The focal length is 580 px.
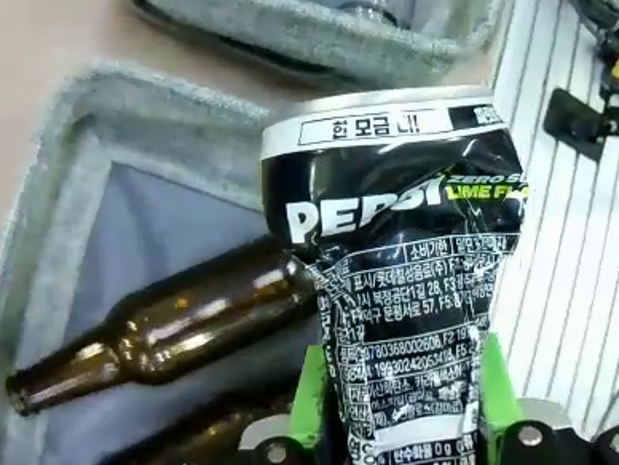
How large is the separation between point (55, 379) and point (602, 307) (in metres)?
0.54

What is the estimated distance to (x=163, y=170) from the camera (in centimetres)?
34.9

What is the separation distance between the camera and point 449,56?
292mm

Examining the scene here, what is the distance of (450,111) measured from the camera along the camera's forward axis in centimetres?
11.5

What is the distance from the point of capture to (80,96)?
28.3cm

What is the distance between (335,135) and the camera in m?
0.11

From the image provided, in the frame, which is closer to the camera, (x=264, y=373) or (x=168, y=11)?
(x=168, y=11)

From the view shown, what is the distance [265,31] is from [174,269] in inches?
5.93

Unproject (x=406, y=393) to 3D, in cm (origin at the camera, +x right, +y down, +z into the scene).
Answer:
(2.0, 3.4, 11.7)

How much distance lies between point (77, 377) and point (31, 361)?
0.05 m

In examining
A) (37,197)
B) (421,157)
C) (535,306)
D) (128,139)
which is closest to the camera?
(421,157)

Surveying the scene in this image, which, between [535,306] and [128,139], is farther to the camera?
[535,306]

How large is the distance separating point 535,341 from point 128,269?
41.3cm

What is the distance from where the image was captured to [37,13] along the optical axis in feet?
1.12

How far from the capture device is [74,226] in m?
0.34

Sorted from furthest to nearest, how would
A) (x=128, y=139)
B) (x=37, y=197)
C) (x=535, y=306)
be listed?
(x=535, y=306) > (x=128, y=139) > (x=37, y=197)

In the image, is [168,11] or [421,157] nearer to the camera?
[421,157]

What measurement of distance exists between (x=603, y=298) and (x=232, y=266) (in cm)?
45.8

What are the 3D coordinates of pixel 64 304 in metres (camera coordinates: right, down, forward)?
(-0.150, 0.043, 0.331)

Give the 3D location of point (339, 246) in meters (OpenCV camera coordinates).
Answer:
(0.006, 0.003, 0.114)

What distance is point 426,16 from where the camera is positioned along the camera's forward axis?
37.0 centimetres

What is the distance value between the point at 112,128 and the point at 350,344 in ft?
0.86

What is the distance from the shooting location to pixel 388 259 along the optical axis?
11.4cm
